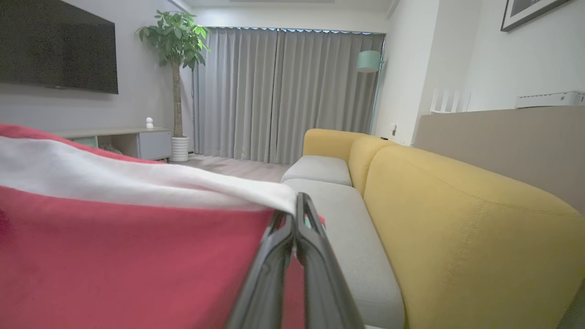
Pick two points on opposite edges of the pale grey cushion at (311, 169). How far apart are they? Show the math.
Real size ≈ 54.8 cm
Opposite edges: (289, 168), (349, 171)
Size in the image = √((349 - 289)² + (171 - 168)²) = 60 px
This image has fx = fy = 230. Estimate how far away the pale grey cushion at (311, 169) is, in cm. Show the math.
Depth = focal length · real size / size in the image = 230 · 54.8 / 60 = 210.1 cm
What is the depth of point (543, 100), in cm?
64.8
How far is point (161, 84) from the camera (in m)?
3.060
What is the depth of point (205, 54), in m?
3.291
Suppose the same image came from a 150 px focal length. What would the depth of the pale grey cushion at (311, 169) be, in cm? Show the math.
Depth = focal length · real size / size in the image = 150 · 54.8 / 60 = 137.0 cm
